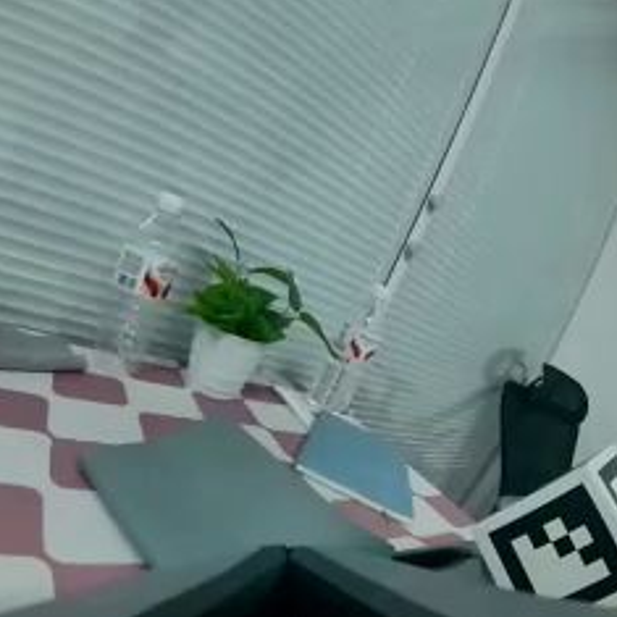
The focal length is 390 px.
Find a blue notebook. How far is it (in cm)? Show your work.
Position in the image: (342, 452)
Endpoints: (308, 439), (410, 488)
Size in pixels = √((410 - 308)² + (488 - 439)²) = 113 px
Real size ≈ 15.2 cm
Depth = focal length × real size / size in pixels = 390 × 15.2 / 113 = 52.5 cm
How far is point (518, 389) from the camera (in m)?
1.284
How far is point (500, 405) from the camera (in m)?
1.271
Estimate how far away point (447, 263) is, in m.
0.877
